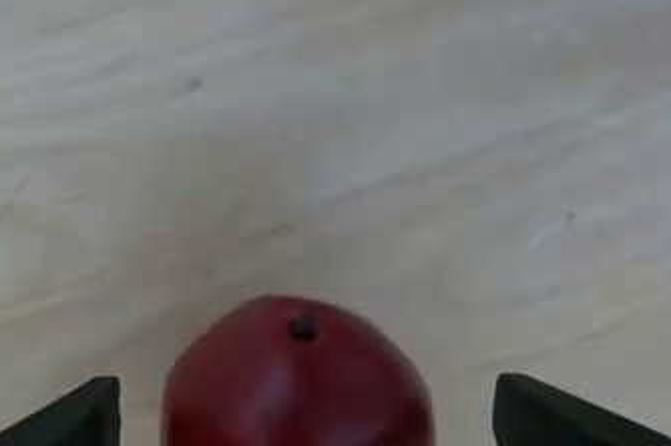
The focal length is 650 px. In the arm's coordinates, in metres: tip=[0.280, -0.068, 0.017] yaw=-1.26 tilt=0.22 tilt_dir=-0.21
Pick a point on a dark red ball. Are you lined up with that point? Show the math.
Dark red ball: at (296, 440)
Going straight down, the gripper lands at: (303, 396)
Gap right in the picture ≈ -0.004 m
Gap up in the picture ≈ -0.001 m
Picture right, in the arm's axes = (cos(yaw), sin(yaw)) = (cos(-1.26), sin(-1.26)) = (0.306, -0.952)
Picture up, in the arm's axes = (-sin(yaw), cos(yaw)) = (0.952, 0.306)
Move = gap right · picture right + gap up · picture up = -0.004 · (0.306, -0.952) + (-0.001) · (0.952, 0.306) = (-0.002, 0.004) m
New position = tip + move = (0.280, -0.068) + (-0.002, 0.004) = (0.278, -0.064) m
Distance to move = √((-0.002)² + 0.004²) = 0.004 m
Lined up (within 0.02 m)? 0.004 < 0.02, so yes
